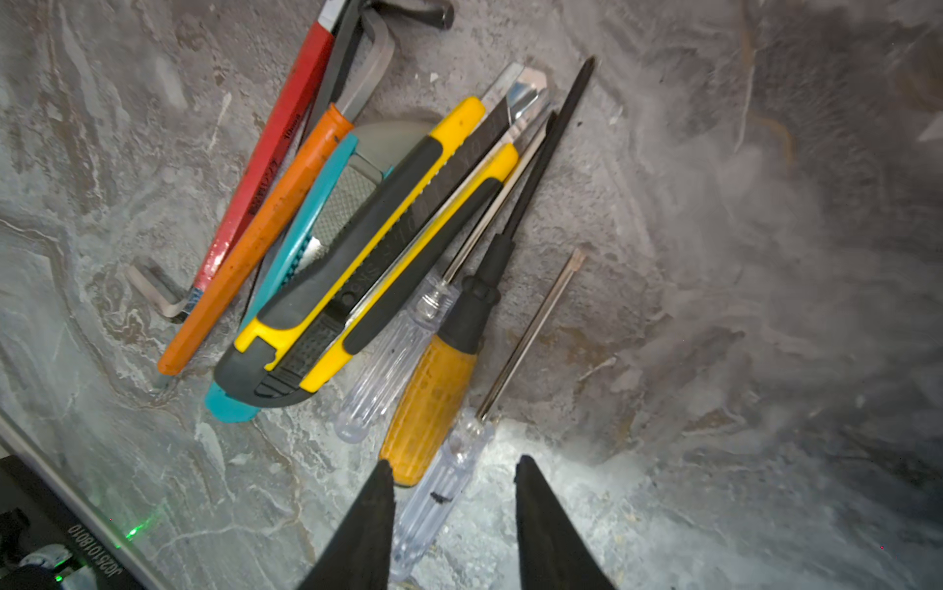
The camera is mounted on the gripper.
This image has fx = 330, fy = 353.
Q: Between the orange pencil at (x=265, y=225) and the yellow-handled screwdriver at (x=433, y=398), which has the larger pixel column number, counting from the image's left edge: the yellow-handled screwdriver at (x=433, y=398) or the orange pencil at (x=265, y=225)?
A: the yellow-handled screwdriver
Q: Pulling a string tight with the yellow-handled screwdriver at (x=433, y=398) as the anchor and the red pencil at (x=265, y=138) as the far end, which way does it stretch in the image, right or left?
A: left
